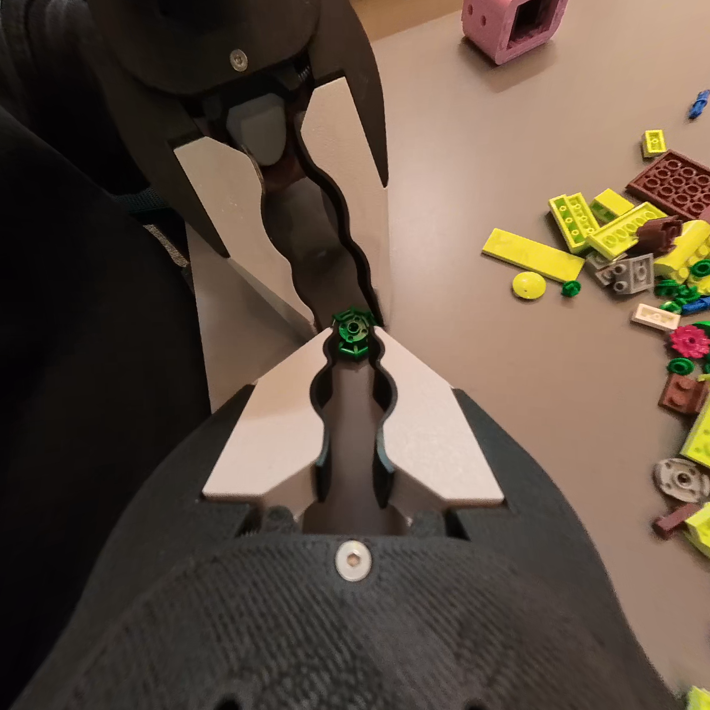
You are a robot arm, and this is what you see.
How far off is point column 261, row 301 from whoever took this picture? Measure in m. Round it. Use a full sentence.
Point column 261, row 301 appears at a camera distance of 0.18 m.
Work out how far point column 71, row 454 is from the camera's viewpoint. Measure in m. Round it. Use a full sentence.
The camera sees point column 71, row 454 at a depth of 0.14 m.
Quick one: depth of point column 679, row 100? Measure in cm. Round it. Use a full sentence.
In this image, the depth of point column 679, row 100 is roughly 18 cm.
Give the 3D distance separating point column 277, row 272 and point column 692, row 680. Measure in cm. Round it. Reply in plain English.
Straight-line distance, point column 277, row 272 to point column 692, row 680: 22 cm.
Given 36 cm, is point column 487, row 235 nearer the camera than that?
Yes
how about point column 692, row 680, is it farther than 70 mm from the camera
Yes
